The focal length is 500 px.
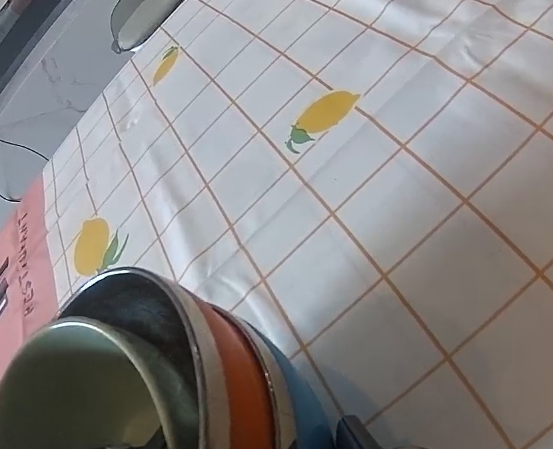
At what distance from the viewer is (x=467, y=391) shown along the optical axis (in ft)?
0.55

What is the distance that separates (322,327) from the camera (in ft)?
0.72

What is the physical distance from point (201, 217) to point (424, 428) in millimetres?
191

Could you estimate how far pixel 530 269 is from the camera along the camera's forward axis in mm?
175

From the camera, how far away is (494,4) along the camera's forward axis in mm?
241

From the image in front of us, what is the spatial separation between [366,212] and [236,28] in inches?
9.51

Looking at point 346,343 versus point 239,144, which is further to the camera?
point 239,144

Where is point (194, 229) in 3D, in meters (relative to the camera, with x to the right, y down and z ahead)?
(-0.051, 0.002, 0.309)

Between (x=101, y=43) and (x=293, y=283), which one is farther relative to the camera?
(x=101, y=43)

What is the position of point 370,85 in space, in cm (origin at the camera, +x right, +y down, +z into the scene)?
(5.2, -7.9, 27.1)

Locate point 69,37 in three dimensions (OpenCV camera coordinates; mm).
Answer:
(-599, -577, 1326)

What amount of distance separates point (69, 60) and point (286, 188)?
1347mm

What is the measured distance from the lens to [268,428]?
0.12 meters

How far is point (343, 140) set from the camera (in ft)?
0.86

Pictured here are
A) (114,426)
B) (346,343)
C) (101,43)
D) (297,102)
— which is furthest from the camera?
(101,43)

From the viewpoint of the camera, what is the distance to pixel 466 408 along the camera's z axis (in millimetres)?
165

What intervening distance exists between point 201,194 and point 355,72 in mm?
124

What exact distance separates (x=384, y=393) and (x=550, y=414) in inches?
2.67

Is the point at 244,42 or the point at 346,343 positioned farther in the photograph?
the point at 244,42

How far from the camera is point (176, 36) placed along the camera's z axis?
1.545ft

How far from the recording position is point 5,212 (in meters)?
1.54

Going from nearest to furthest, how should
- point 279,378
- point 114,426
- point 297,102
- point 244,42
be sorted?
point 279,378 < point 114,426 < point 297,102 < point 244,42

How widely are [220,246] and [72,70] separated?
1.34 meters
